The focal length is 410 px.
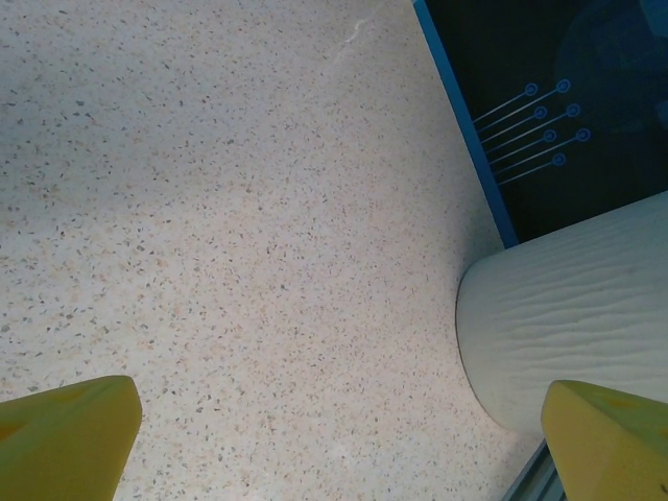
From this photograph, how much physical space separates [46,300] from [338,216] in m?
0.24

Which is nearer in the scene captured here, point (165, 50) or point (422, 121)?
point (165, 50)

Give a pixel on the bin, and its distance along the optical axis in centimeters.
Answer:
(574, 312), 36.1 centimeters

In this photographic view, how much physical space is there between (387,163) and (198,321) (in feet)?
0.94

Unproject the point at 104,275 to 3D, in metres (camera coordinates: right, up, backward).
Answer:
(-0.143, -0.016, -0.251)

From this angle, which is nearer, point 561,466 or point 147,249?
point 561,466

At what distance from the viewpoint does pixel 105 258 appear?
0.834 feet

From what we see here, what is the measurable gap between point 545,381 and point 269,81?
1.264 feet

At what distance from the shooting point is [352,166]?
16.82 inches

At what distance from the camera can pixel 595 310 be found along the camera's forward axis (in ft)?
1.14

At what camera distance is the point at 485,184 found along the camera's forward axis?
623 millimetres

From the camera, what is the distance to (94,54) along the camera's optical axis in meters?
0.28

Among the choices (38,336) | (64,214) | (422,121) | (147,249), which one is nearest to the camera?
(38,336)

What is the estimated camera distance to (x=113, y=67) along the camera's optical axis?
0.29 meters

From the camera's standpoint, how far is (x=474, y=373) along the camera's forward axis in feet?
1.43

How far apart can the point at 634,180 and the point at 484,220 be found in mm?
191

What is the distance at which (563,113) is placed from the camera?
566 millimetres

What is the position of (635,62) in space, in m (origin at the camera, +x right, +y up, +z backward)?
(0.374, 0.233, -0.499)
